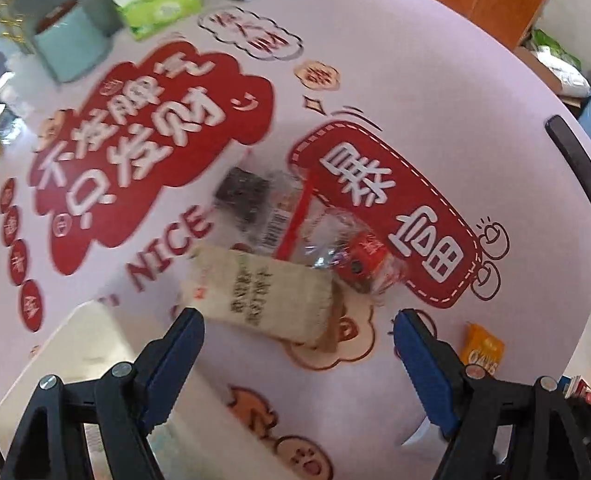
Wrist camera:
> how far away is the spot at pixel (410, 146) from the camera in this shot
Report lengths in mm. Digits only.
266
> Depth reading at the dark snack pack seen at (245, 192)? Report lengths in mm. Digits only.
236
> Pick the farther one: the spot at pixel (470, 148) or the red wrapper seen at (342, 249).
spot at pixel (470, 148)
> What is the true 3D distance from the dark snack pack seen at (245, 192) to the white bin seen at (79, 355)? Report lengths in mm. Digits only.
199
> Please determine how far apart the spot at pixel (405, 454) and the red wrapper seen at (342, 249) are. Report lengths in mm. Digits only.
192
